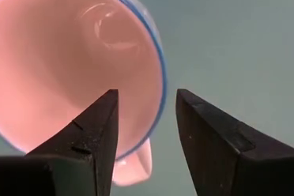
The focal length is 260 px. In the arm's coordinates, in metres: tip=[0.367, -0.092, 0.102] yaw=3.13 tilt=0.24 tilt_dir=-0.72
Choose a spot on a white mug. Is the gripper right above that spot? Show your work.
White mug: at (63, 61)
Where the gripper would land: (166, 59)
Error right in the picture: about -0.055 m
Error up in the picture: about 0.010 m
Picture right, in the arm's axes = (cos(yaw), sin(yaw)) = (cos(3.13), sin(3.13)) = (-1.000, 0.012)
Picture up, in the arm's axes = (-sin(yaw), cos(yaw)) = (-0.012, -1.000)
Move = error right * picture right + error up * picture up = -0.055 * (-1.000, 0.012) + 0.010 * (-0.012, -1.000) = (0.055, -0.011) m
New position = tip + move = (0.367, -0.092) + (0.055, -0.011) = (0.422, -0.103) m
Distance to move = sqrt(0.055^2 + (-0.011)^2) = 0.056 m
Lined up (within 0.02 m)? 0.056 >= 0.02, so no
